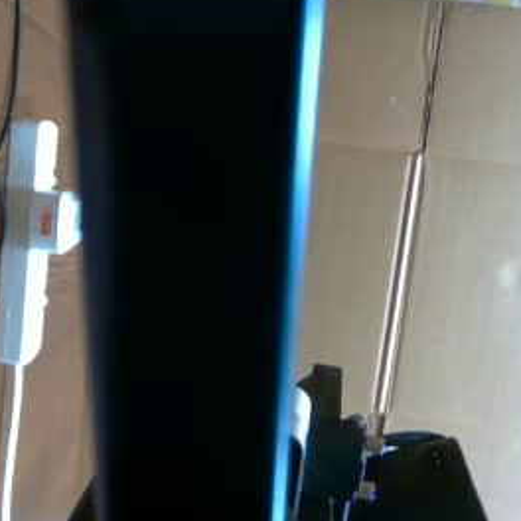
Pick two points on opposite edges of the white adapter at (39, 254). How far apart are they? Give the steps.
Physical size ~ 20.5 cm
Opposite edges: (31, 359), (50, 121)
Apparent size = sqrt((50 - 31)**2 + (359 - 121)**2) = 239 px
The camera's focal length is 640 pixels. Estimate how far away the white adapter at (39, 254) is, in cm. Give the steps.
Distance = focal length * physical size / apparent size = 640 * 20.5 / 239 = 54.9 cm
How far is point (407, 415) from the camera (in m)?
0.940
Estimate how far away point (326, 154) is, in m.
0.907
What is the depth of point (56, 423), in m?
0.768
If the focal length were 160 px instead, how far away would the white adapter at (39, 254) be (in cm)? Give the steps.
Distance = focal length * physical size / apparent size = 160 * 20.5 / 239 = 13.7 cm
